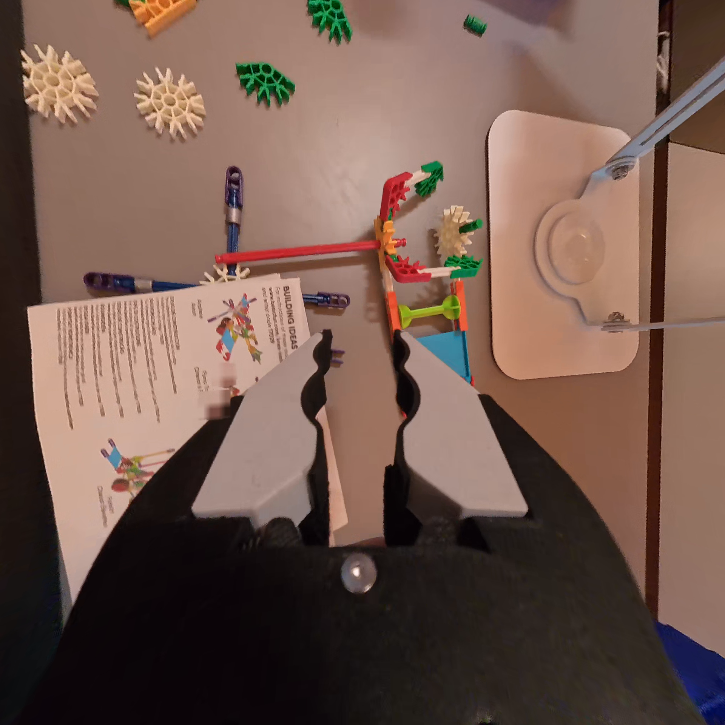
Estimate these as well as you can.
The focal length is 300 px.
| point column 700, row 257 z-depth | 32.6 centimeters. |
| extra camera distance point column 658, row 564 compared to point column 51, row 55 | 15.3 centimeters. |
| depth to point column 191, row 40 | 19.5 centimeters. |
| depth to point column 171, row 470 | 7.0 centimeters. |
